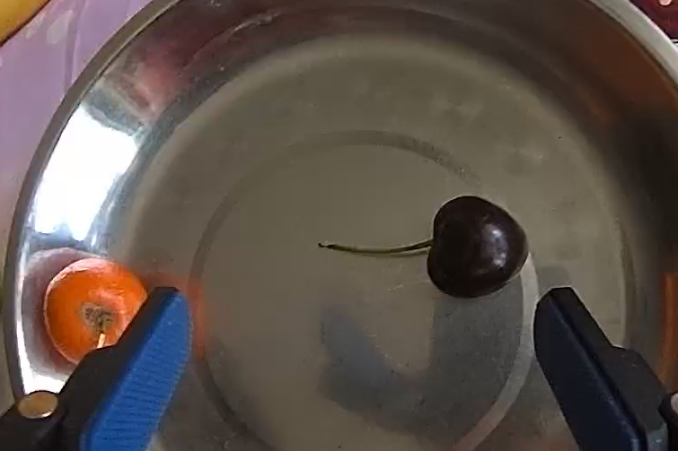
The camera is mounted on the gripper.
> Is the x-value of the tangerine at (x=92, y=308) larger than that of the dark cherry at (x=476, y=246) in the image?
no
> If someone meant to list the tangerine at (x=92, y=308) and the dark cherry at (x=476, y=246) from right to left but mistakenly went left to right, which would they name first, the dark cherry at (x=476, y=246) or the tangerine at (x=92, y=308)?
the tangerine
